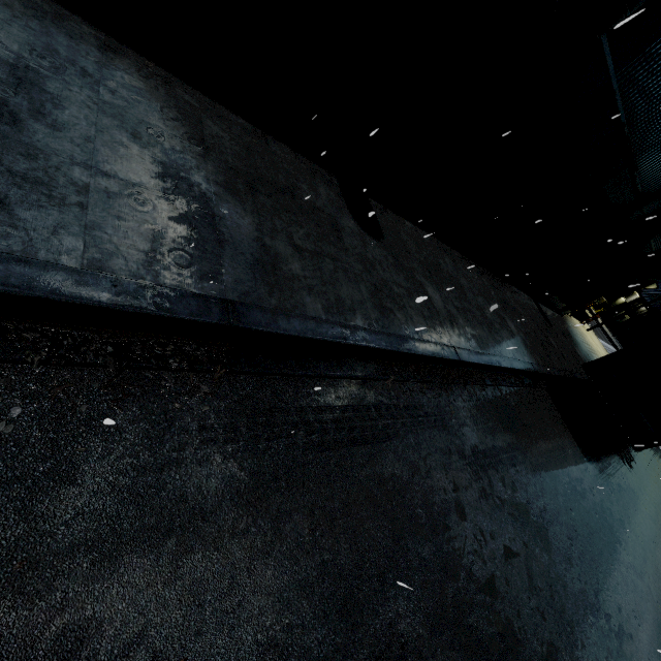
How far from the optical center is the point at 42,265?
8.10 feet

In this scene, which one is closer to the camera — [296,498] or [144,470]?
[144,470]

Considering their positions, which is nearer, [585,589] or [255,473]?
[255,473]

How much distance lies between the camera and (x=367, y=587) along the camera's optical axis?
3207 mm

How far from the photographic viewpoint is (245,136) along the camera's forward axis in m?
5.55

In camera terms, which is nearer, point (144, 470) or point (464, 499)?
point (144, 470)

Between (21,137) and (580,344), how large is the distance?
24786 mm

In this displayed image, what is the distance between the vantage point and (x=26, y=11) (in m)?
3.69

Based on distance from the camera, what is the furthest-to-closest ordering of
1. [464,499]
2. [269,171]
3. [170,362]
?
[269,171] → [464,499] → [170,362]

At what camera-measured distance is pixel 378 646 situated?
2.99 metres

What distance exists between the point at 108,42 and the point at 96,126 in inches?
75.4

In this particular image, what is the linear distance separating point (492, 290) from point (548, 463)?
601 cm

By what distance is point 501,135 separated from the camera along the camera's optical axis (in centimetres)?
769

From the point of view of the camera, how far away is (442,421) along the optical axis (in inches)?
222

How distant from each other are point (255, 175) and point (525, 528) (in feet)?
24.2

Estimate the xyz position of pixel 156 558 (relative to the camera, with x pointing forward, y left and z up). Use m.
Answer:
(2.29, 1.20, -1.57)

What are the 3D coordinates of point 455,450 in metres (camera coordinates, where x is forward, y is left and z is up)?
(5.46, -2.07, -1.99)

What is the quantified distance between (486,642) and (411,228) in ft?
27.3

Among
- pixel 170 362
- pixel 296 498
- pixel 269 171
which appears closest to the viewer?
pixel 170 362

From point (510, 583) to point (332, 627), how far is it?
3.32 metres

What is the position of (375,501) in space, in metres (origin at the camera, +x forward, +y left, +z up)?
(3.81, -0.52, -1.97)

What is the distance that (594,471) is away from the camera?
9867 millimetres

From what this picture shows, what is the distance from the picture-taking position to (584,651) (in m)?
5.00
